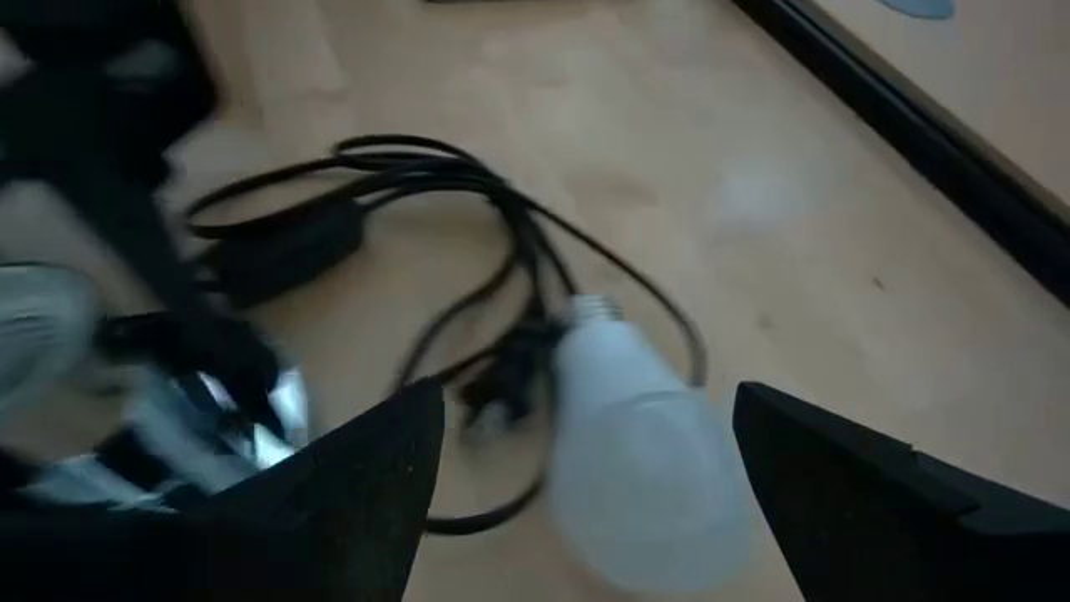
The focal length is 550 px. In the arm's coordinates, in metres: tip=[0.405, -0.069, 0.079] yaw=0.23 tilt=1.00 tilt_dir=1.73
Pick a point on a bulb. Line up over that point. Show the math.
Bulb: pixel (647, 504)
Spot straight below the gripper: (553, 491)
Gap right in the image ~ 0.025 m
Gap up in the image ~ -0.006 m
Image right, in the arm's axes = (cos(yaw), sin(yaw)) = (cos(0.23), sin(0.23)) = (0.974, 0.228)
Image up, in the arm's axes = (-sin(yaw), cos(yaw)) = (-0.228, 0.974)
Move = gap right * image right + gap up * image up = 0.025 * (0.974, 0.228) + (-0.006) * (-0.228, 0.974) = (0.026, 0.000) m
New position = tip + move = (0.405, -0.069) + (0.026, 0.000) = (0.431, -0.069) m
Length of the move = sqrt(0.026**2 + 0.000**2) = 0.026 m
Lined up before moving (within 0.02 m)? 0.026 >= 0.02, so no
